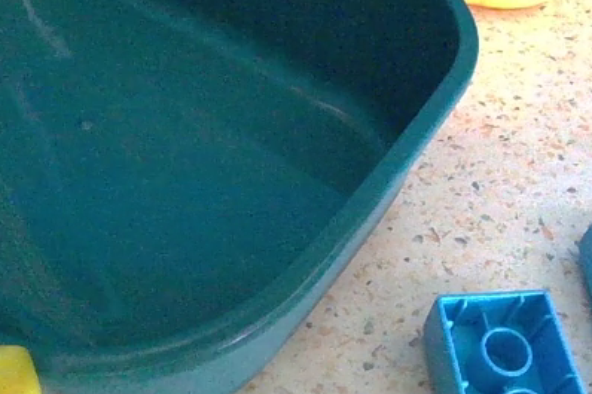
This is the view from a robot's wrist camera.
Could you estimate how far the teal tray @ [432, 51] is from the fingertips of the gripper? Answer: 119 mm.
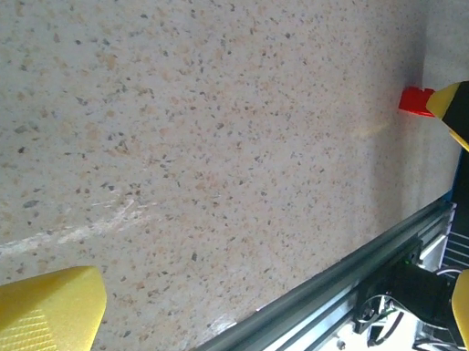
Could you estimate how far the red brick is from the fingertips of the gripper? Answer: 320 mm.
